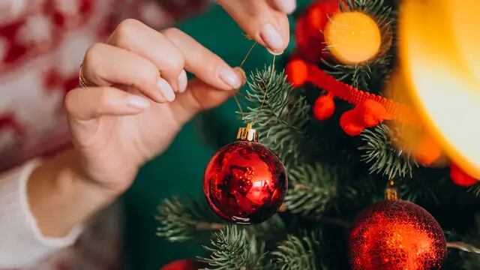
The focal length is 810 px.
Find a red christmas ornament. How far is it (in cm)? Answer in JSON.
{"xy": [245, 180], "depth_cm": 54.1}
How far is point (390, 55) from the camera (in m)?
0.57
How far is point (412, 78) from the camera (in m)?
0.53
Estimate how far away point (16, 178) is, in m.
0.78
